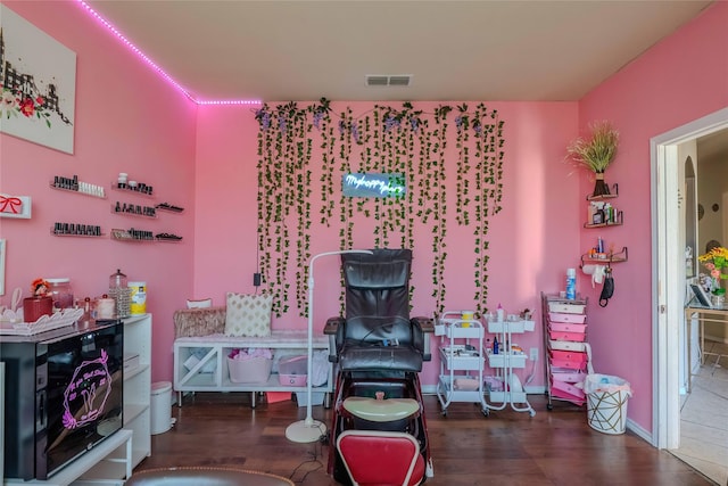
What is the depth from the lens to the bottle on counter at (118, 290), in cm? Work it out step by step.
Opposite edges: (117, 268), (125, 317)
Physical size across the view ≈ 30.7 cm
Apparent size = √((125 − 117)² + (317 − 268)²) = 50 px
Focal length ≈ 360 px
Depth = focal length × physical size ÷ apparent size = 360 × 30.7 ÷ 50 = 221.0 cm
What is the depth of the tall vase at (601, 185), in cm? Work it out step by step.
Opposite edges: (601, 172), (601, 196)
Physical size across the view ≈ 19.6 cm
Apparent size = 196 − 172 = 24 px
Depth = focal length × physical size ÷ apparent size = 360 × 19.6 ÷ 24 = 294.0 cm
